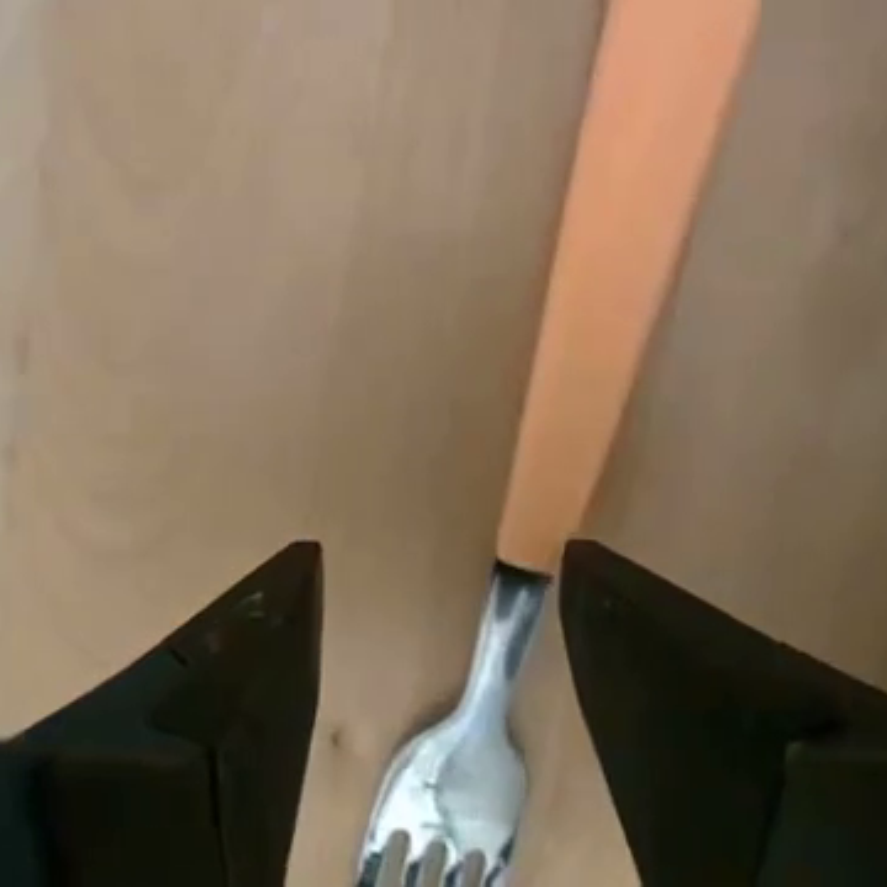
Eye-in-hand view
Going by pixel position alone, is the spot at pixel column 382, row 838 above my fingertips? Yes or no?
No.
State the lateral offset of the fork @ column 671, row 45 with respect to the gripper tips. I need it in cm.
Probably 2.9 centimetres right.
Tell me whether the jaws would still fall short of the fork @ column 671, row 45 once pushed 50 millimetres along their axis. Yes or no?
No.
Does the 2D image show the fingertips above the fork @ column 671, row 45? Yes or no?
No.
